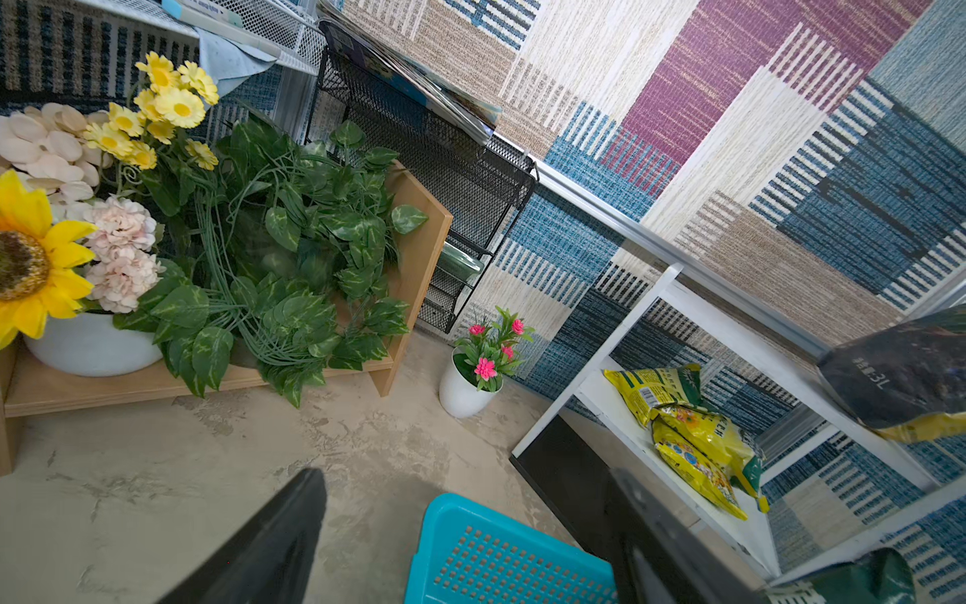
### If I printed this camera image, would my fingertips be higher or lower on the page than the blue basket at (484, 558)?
higher

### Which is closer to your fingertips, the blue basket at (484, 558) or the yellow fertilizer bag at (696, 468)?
blue basket

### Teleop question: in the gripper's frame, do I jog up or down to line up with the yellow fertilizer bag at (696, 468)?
down

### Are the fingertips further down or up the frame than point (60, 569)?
up

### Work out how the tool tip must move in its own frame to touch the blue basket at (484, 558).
right: 1.8 cm; down: 29.0 cm; forward: 12.9 cm

